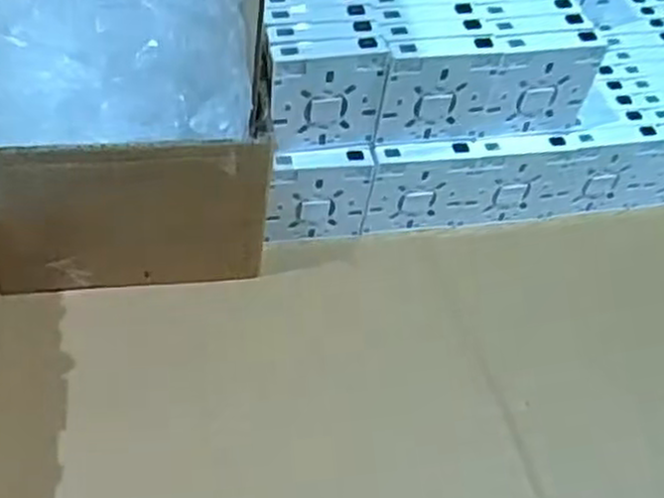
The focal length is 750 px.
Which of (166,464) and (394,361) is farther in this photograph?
(394,361)

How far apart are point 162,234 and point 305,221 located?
0.421ft

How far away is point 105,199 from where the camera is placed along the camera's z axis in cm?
52.3

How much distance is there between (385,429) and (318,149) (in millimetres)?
222

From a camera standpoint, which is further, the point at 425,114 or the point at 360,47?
the point at 425,114

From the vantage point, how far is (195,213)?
0.544 meters

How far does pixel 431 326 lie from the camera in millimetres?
618

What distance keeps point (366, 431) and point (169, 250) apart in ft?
0.659

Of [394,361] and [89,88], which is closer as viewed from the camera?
[89,88]

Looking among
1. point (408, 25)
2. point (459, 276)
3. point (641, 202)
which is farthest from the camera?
point (641, 202)

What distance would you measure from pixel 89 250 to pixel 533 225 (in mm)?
396

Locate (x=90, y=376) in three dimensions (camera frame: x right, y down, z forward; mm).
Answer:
(-176, 93, 541)

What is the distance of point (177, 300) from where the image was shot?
1.989ft

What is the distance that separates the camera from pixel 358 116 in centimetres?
58.8

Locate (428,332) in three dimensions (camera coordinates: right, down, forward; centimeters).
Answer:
(7.6, 6.7, 61.2)

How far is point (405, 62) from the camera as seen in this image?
55.4 cm

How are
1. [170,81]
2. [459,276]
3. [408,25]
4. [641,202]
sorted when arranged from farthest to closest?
1. [641,202]
2. [459,276]
3. [408,25]
4. [170,81]

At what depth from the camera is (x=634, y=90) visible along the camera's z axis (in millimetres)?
702

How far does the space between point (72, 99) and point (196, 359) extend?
215 mm

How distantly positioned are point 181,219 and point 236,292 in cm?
9.8

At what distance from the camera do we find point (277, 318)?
0.611 m

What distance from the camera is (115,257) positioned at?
0.568 m

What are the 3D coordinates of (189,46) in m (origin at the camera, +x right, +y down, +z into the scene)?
(-0.098, -0.139, 0.513)
